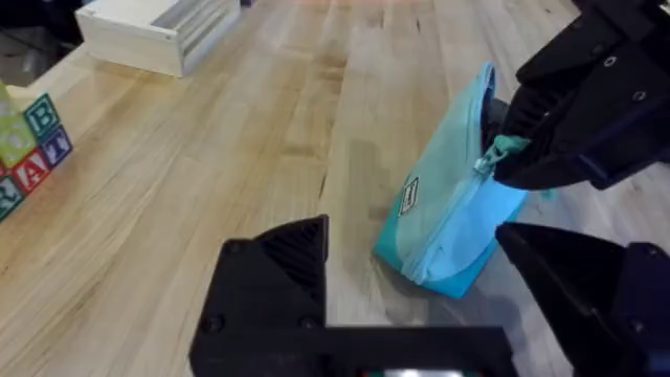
whether the spot at column 258, row 44 is farther from the viewer than the spot at column 442, row 285
Answer yes or no.
Yes
Please compute the straight-line distance between the spot at column 258, row 44 and the spot at column 282, row 50. Use centimeters.
3.4 cm
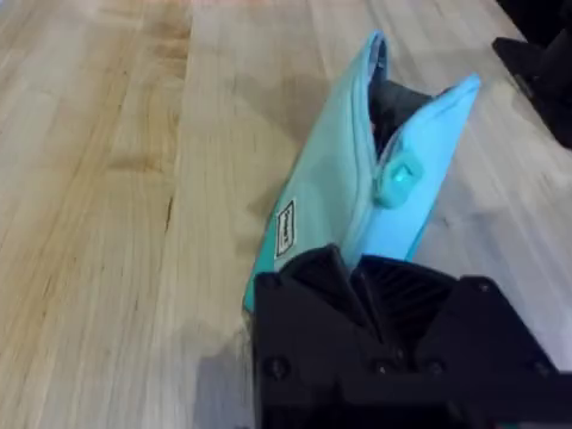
whether the spot at column 484, row 120 is farther from the viewer than the spot at column 422, row 263
Answer yes or no.
Yes
Please compute the straight-line distance between the spot at column 422, row 263 and the spot at column 528, row 166. Use centimeters.
19.1 cm
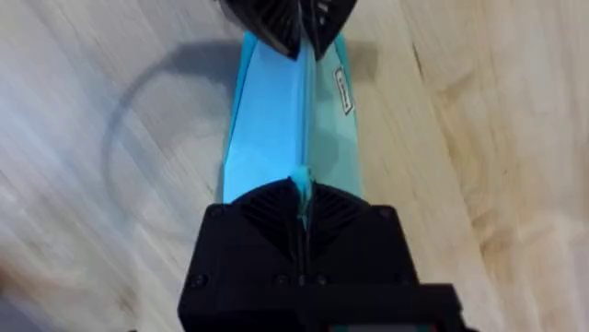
whether the spot at column 398, row 298 is farther from the viewer than the spot at column 225, row 103
Answer yes or no.
No
Please compute the straight-line distance between the spot at column 398, row 298 and the spot at column 59, row 39. Use centimeters.
27.0 cm
